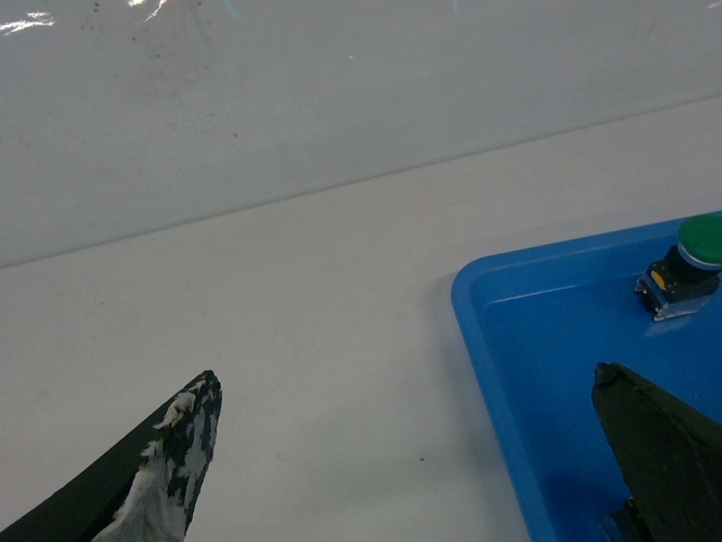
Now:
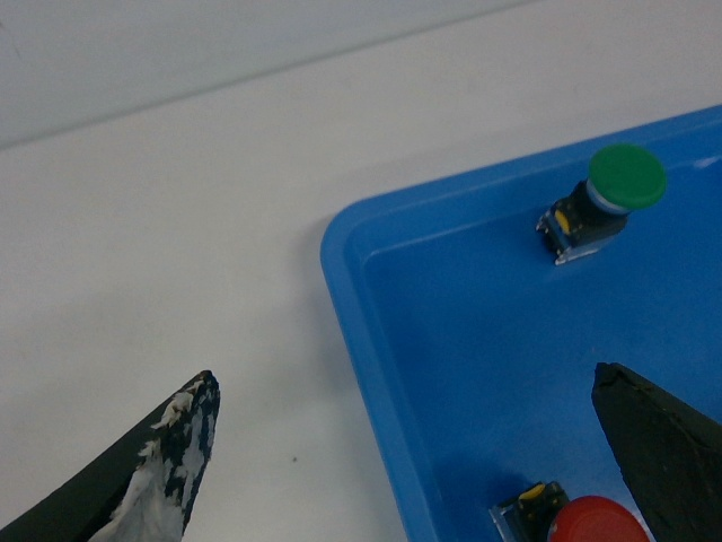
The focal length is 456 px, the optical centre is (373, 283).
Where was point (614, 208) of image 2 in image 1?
[705, 264]
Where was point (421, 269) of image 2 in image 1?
[532, 317]
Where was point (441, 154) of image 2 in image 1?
[548, 231]
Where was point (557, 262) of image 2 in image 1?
[656, 319]
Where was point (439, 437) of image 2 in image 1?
[550, 455]
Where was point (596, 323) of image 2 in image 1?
[697, 373]
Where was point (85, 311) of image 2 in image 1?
[265, 331]
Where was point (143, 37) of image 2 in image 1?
[323, 145]
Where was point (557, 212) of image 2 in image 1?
[653, 272]
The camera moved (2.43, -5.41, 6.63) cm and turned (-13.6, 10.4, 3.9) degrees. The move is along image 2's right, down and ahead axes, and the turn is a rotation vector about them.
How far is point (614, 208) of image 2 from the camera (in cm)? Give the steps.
In image 1: (705, 264)
Lens distortion: small
With the camera's turn undone = (705, 264) rotated by (13.6, -10.4, -3.9) degrees = (597, 141)
Parallax in y = 141 - 208 = -67 px
Pixels from centre = 141 - 283 = -142 px
Depth = (focal length * move down - pixels from centre * move ahead) / parallax = (456 * (-5.41) - (-142) * 6.63) / (-67) = (-2466.96 - (-941.46)) / (-67) = -1525.5 / (-67) = 22.8 cm
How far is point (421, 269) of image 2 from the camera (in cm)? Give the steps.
In image 1: (532, 317)
Lens distortion: small
With the camera's turn undone = (532, 317) rotated by (13.6, -10.4, -3.9) degrees = (443, 201)
Parallax in y = 201 - 269 = -68 px
Pixels from centre = 201 - 283 = -82 px
Depth = (focal length * move down - pixels from centre * move ahead) / parallax = (456 * (-5.41) - (-82) * 6.63) / (-68) = (-2466.96 - (-543.66)) / (-68) = -1923.3 / (-68) = 28.3 cm
